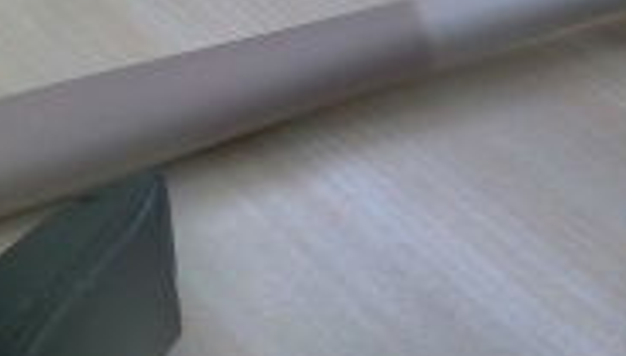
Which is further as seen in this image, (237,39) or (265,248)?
(237,39)

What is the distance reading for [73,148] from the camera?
5.84 inches

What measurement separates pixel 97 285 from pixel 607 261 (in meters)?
0.088

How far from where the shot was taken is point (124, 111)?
15.1cm

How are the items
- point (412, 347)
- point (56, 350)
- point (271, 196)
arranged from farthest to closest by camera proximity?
point (271, 196) > point (412, 347) > point (56, 350)

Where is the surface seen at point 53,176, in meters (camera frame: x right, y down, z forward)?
(-0.048, 0.000, 0.147)

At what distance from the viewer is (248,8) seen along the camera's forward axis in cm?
17.1

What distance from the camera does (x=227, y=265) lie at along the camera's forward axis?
146 millimetres

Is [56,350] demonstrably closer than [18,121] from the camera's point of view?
Yes

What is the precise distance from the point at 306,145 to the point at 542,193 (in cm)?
4.8

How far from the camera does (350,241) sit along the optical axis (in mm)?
142

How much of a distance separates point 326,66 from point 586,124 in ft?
0.174

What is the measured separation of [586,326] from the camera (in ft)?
0.407

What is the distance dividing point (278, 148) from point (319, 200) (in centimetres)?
1.5

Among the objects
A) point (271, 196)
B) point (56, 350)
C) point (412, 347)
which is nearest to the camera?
point (56, 350)

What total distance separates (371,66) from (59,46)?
0.074 meters

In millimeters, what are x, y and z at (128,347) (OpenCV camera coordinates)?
(-21, 19, 88)

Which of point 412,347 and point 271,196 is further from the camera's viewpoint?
point 271,196

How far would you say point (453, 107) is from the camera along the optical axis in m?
0.150

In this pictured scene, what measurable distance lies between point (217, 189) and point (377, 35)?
0.147 feet

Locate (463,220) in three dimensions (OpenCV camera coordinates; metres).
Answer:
(0.029, 0.008, 0.139)

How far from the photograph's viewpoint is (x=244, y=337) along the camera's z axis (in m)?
0.138

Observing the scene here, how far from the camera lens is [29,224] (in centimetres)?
15.1
